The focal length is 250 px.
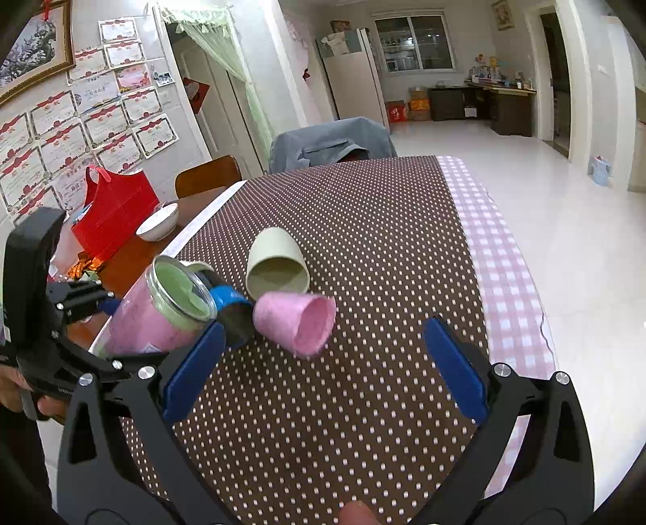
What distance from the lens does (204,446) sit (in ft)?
0.577

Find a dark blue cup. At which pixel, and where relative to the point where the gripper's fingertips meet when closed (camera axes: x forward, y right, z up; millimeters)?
(232, 319), offset (134, -105, -41)

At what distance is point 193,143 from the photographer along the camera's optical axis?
1.355m

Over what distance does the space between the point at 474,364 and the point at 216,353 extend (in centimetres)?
10.7

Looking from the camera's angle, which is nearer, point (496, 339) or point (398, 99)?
point (496, 339)

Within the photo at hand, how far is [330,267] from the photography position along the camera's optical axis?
353 mm

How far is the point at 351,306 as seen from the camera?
0.288 metres

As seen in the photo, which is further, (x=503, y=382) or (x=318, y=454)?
(x=318, y=454)

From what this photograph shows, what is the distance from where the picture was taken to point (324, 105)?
2.762 metres

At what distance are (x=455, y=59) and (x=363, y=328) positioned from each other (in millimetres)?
4983

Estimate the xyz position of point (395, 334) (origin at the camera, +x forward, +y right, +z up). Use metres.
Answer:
(0.242, 0.075, -0.086)

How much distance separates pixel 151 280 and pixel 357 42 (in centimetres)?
377.2

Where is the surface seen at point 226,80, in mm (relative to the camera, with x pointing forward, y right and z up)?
(1797, -902, 1591)

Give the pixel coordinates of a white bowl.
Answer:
(158, 222)

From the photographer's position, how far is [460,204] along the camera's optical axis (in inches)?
15.34

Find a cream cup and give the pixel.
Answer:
(278,263)

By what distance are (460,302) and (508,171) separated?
233.3cm

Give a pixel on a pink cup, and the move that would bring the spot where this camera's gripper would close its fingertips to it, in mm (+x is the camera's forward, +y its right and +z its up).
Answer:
(298, 323), offset (97, -24, -31)

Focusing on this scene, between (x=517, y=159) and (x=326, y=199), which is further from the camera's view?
(x=517, y=159)

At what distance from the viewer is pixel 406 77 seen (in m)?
3.522

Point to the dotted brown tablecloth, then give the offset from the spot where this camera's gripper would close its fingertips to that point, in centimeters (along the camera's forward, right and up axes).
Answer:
[363, 226], offset (28.1, 6.5, 7.7)

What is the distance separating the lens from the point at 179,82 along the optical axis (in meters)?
1.141

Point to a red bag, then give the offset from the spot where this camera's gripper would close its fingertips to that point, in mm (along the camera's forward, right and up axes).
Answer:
(113, 210), offset (585, -829, 196)
